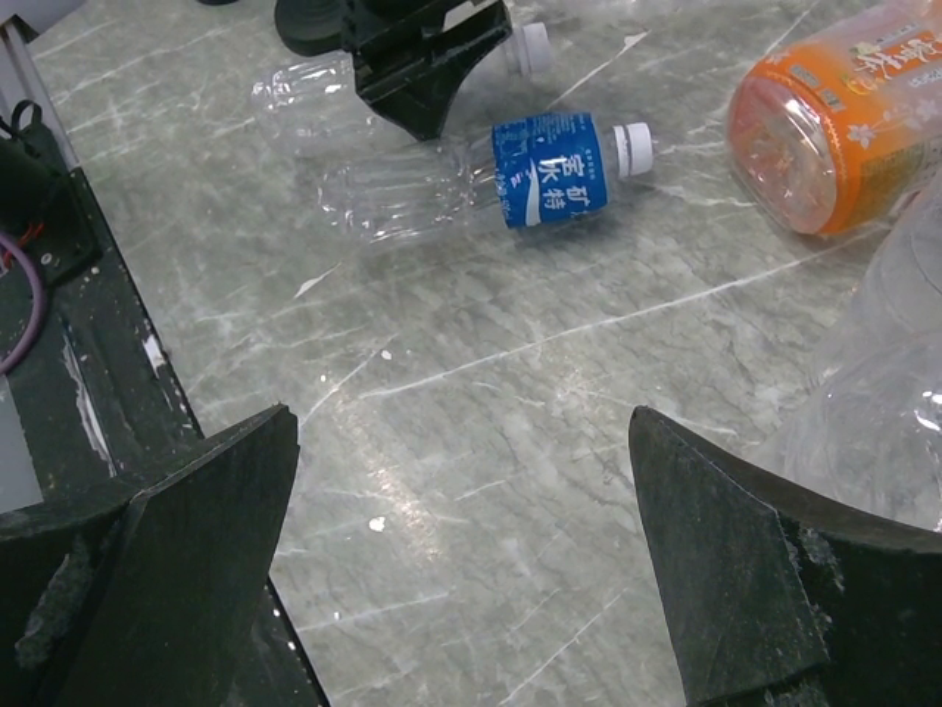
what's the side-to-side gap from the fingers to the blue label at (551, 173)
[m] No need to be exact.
0.04 meters right
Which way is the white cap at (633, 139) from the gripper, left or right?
right
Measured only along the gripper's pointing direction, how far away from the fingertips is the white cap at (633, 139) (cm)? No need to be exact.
roughly 24 centimeters
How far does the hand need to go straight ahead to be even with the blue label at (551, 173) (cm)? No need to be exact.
roughly 22 centimeters
